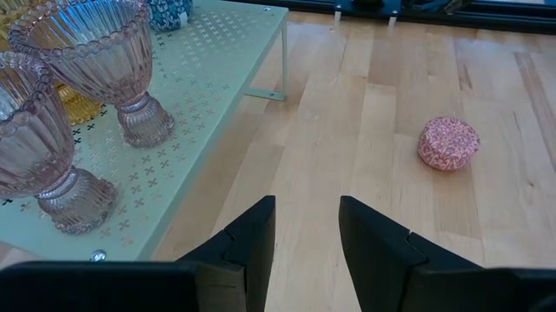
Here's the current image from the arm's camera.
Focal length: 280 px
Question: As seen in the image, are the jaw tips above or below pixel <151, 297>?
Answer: The jaw tips appear above pixel <151, 297> in the image.

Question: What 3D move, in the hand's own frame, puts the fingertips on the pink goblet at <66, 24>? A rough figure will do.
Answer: Shift 0.14 m left, 0.07 m up and 0.09 m forward.

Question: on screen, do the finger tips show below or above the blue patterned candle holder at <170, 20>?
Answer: The finger tips appear below the blue patterned candle holder at <170, 20> in the picture.

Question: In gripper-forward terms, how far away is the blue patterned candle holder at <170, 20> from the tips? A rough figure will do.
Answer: 0.23 m forward.

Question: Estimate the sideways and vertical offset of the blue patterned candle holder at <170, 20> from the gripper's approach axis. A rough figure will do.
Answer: In the gripper's frame, pointing the fingers straight at the blue patterned candle holder at <170, 20> calls for a shift of 0.13 m left and 0.09 m up.

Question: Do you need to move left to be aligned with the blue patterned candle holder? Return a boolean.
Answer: True

